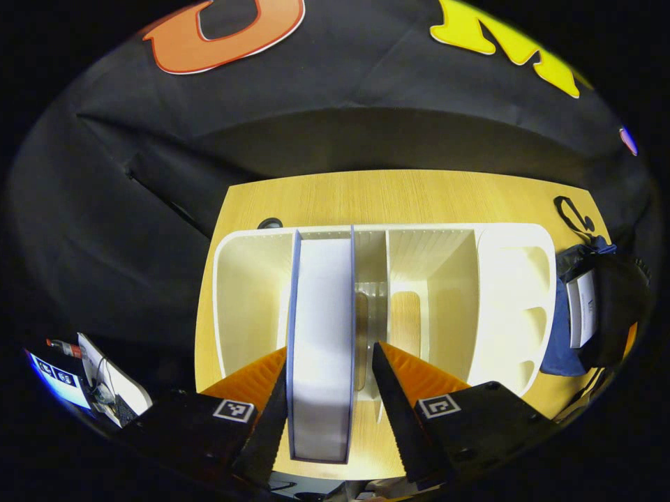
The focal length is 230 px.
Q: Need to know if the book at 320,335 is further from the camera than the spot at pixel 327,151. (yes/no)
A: no
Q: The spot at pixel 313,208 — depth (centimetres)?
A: 39.8 centimetres
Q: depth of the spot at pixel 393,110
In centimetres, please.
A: 27.8 centimetres
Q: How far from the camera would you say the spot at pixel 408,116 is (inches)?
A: 11.3 inches
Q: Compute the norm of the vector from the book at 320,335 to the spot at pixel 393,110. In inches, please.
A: 14.3 inches
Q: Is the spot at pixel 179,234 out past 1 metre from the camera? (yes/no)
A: no
